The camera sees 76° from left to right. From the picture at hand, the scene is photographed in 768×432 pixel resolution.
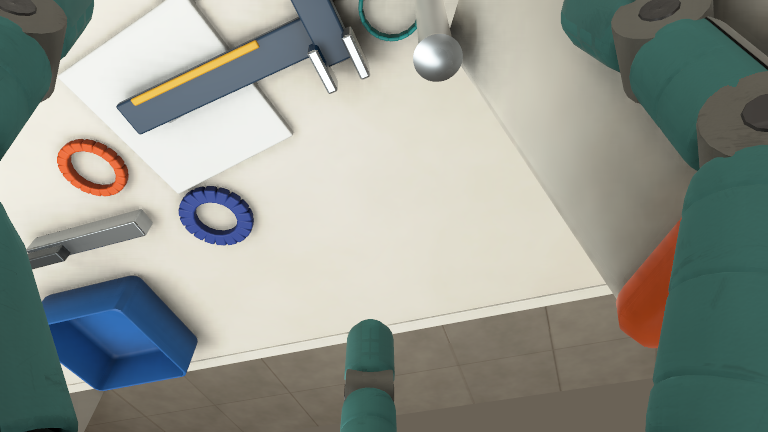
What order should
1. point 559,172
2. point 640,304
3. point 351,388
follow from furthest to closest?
point 351,388 > point 559,172 > point 640,304

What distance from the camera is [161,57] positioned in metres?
0.37

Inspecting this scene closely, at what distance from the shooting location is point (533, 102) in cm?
18.1

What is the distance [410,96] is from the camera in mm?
393

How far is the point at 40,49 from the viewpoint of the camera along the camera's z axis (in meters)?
0.10

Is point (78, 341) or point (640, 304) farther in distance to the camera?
point (78, 341)

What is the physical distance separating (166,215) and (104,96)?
0.13m

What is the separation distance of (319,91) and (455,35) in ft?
0.56

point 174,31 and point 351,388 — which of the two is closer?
point 351,388

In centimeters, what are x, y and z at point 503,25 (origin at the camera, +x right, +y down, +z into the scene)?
(4.9, -7.9, 20.2)

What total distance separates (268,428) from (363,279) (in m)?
2.02

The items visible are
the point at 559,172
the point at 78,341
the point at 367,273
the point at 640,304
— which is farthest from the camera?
the point at 78,341

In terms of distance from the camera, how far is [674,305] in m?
0.07

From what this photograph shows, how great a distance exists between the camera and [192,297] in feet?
1.83

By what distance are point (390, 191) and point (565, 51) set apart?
29.8cm

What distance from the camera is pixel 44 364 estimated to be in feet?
0.21

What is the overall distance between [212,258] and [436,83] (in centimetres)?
29.9

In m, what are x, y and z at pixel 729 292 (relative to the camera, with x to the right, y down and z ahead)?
(0.046, 0.010, 0.065)

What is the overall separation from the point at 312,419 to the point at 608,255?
2.28 m

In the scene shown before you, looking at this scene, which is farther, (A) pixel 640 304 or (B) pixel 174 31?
(B) pixel 174 31

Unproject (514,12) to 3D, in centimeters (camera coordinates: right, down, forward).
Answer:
(5.2, -8.1, 19.4)

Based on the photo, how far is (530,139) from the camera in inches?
7.21

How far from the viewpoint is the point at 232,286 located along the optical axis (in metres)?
0.55
